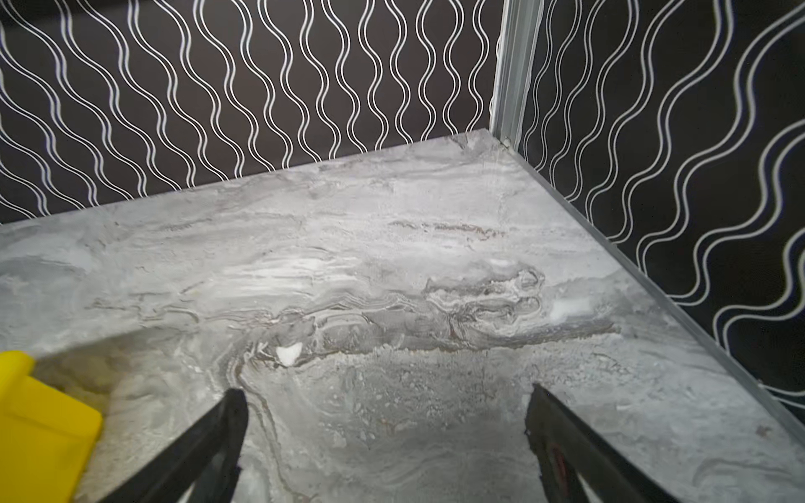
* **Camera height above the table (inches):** 8
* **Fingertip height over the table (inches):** 4
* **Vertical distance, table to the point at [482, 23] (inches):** 5
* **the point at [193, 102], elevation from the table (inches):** 4
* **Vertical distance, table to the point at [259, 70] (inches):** 5
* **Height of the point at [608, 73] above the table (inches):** 4
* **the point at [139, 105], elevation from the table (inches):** 4
